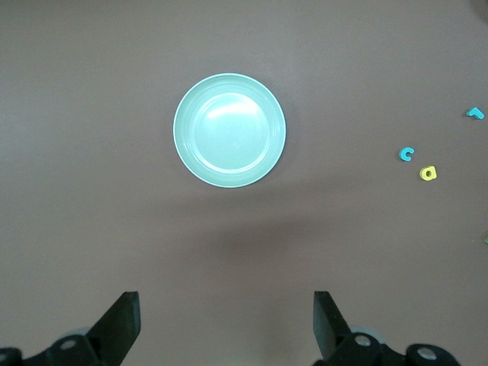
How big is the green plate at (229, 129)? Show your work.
Actual size ~ 19.9 cm
Opposite edges: (229, 73), (229, 187)
Size in pixels = 187 - 73 = 114 px
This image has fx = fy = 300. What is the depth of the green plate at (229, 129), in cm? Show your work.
Depth = focal length * actual size / size in pixels = 300 * 19.9 / 114 = 52.4 cm
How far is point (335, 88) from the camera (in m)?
0.522
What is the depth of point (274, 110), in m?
0.517
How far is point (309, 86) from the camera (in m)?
0.523
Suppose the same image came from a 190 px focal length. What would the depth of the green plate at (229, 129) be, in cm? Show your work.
Depth = focal length * actual size / size in pixels = 190 * 19.9 / 114 = 33.2 cm
